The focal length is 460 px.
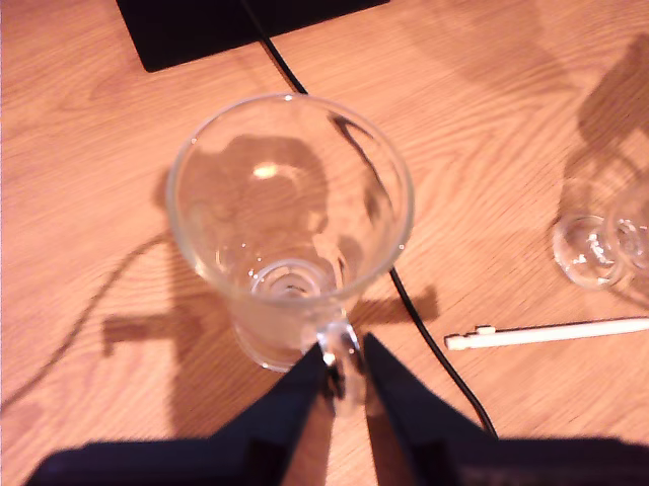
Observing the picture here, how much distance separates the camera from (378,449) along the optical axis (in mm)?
105

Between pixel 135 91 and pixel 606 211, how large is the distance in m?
0.327

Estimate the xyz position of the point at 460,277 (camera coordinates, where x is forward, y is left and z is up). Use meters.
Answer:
(0.295, -0.080, -0.016)

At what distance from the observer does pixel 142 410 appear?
9.89 inches

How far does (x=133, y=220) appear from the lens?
278 mm

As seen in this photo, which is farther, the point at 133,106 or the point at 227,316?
the point at 133,106

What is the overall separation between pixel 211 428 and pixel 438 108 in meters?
0.254

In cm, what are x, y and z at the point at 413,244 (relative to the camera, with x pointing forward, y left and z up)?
(29.6, -5.0, 0.5)

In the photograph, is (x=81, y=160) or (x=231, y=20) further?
(x=231, y=20)

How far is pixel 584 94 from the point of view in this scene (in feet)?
1.124

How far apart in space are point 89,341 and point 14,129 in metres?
0.142

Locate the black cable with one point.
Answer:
[420, 326]

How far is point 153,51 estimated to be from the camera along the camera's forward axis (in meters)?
0.304

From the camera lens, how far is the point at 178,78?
30.5cm

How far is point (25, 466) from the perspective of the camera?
0.779 ft

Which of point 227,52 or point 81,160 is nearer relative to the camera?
point 81,160

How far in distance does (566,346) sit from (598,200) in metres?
0.107

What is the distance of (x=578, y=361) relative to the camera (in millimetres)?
290
